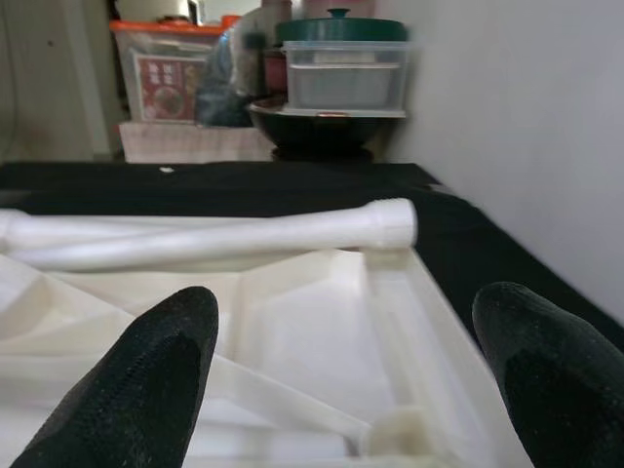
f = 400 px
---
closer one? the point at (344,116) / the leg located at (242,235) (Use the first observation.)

the leg located at (242,235)

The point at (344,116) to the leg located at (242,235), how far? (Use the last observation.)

~55.6 centimeters

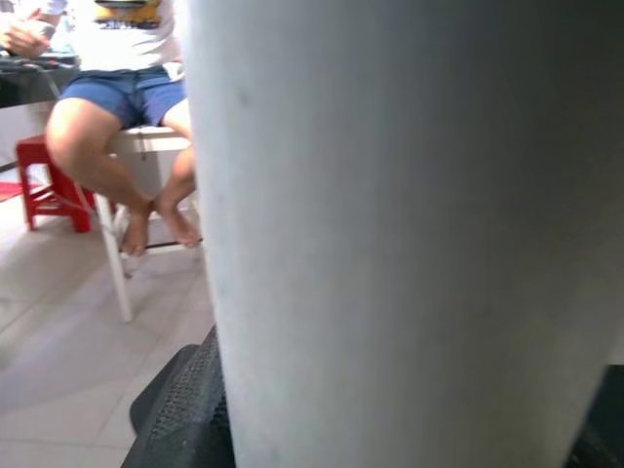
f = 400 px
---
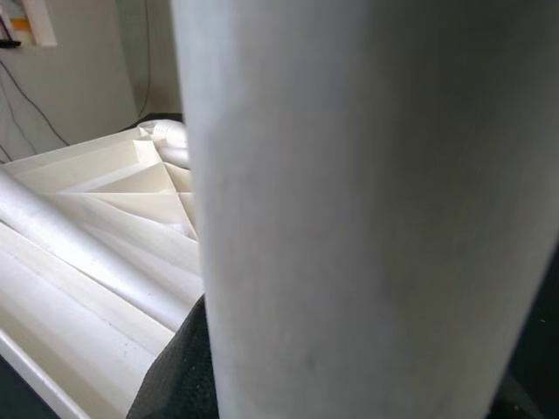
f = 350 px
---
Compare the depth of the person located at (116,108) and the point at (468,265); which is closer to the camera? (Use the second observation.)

the point at (468,265)

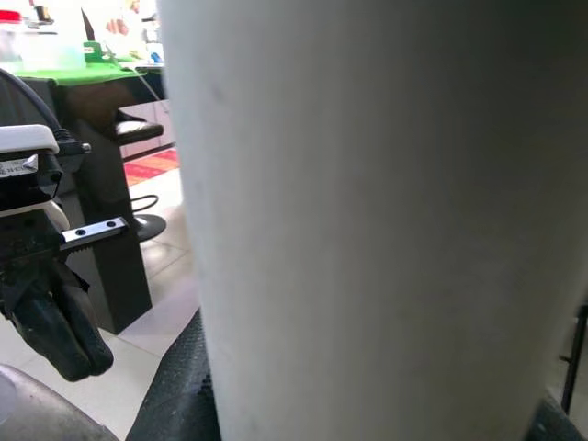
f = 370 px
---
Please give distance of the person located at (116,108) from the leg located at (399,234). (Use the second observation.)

~110.5 centimeters

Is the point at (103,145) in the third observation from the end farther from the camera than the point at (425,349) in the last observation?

yes

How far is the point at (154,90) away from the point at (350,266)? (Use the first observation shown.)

~96.0 centimeters

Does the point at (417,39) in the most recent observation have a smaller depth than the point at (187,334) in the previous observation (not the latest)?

yes

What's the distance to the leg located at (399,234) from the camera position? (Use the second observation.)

~4.6 centimeters

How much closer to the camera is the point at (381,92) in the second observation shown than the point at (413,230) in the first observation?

31.1 centimeters

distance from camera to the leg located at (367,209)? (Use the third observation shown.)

~5.2 centimeters

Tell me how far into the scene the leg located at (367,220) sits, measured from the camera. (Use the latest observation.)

~4.8 centimeters

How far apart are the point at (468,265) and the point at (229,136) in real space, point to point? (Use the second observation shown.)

~3.3 centimeters

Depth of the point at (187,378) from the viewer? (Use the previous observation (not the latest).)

~6.2 centimeters

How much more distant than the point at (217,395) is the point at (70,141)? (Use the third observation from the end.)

~87.4 centimeters

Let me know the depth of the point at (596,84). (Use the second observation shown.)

~3.9 centimeters

